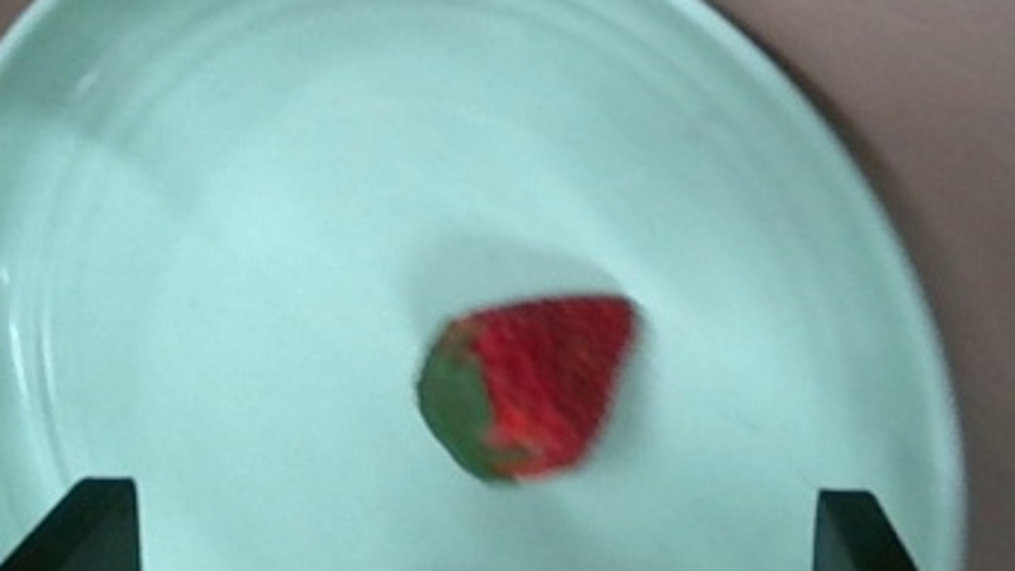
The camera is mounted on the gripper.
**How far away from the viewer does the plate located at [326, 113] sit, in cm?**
The camera is separated from the plate located at [326, 113] by 21.5 cm.

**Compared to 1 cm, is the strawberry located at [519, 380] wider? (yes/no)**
yes

